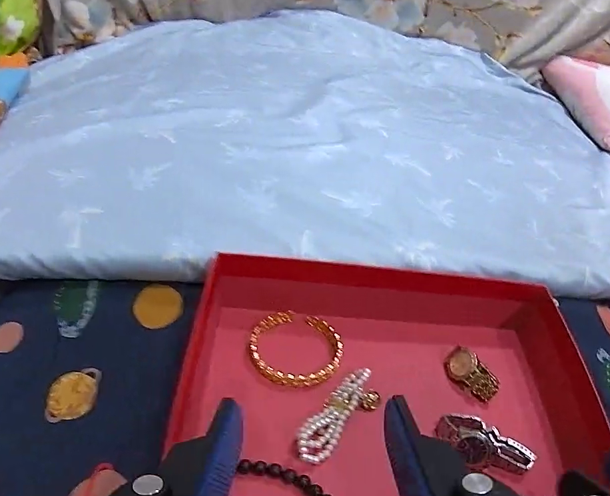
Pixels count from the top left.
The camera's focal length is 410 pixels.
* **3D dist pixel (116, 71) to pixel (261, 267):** 54.7 cm.
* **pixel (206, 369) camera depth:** 23.2 cm.
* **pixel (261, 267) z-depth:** 26.1 cm.
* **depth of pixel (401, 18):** 89.0 cm.
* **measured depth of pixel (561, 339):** 23.6 cm.
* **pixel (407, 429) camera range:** 9.4 cm.
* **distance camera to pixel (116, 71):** 59.8 cm.
